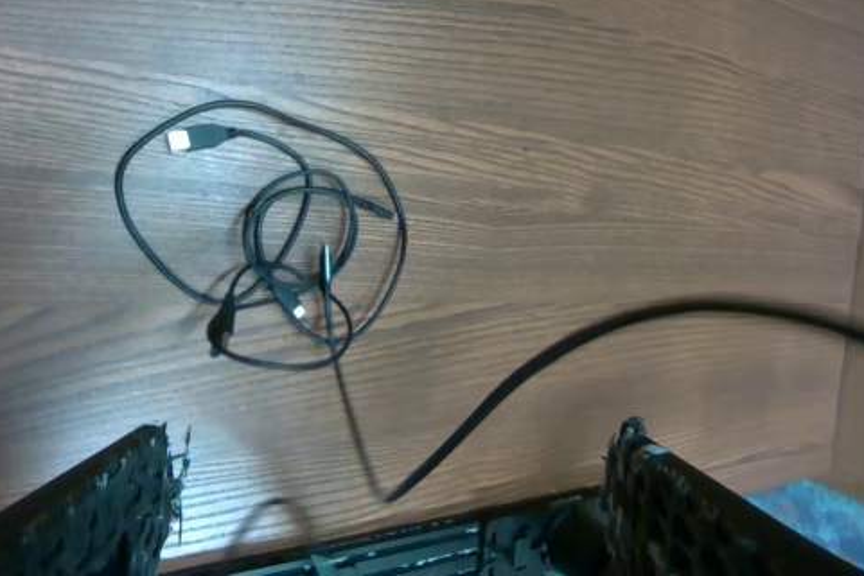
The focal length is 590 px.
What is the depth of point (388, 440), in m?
0.52
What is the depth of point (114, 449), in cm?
8.3
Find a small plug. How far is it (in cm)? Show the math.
Position in the image: (200, 137)
Endpoints: (167, 142), (236, 132)
Size in pixels = √((236 − 167)² + (142 − 132)²) = 70 px
Actual size ≈ 4.9 cm
Distance from the camera = focal length × actual size / size in pixels = 590 × 4.9 / 70 = 41.3 cm
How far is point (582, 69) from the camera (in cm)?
57.6
